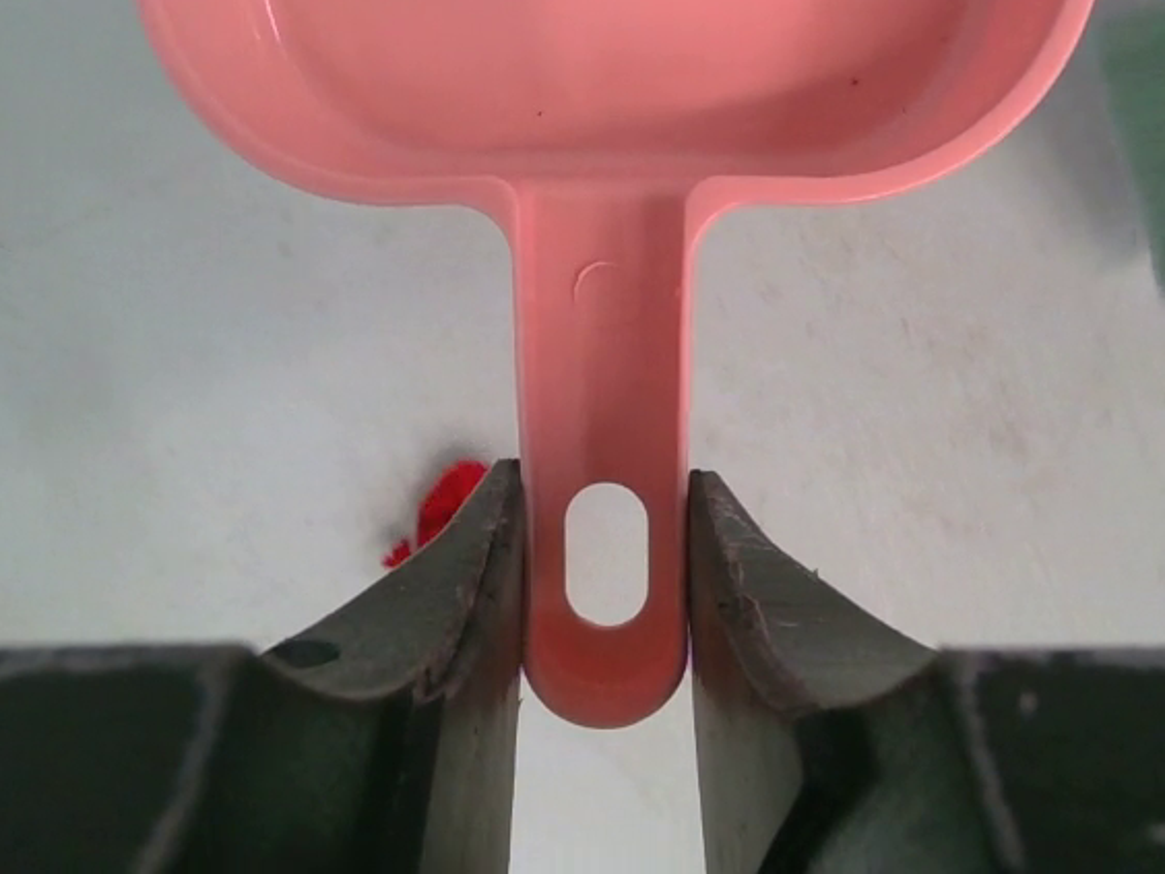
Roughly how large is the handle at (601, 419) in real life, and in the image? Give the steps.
Physical size: about 8.0 cm
Edges: (601, 184), (601, 726)
Size in the image = 726 - 184 = 542 px
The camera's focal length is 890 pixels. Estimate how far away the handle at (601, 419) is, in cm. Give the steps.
Distance from the camera = focal length * physical size / size in the image = 890 * 8.0 / 542 = 13.1 cm
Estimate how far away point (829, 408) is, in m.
0.324
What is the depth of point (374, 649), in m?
0.075
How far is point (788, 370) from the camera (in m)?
0.322
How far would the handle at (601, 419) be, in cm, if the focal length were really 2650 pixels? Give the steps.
Distance from the camera = focal length * physical size / size in the image = 2650 * 8.0 / 542 = 39.1 cm
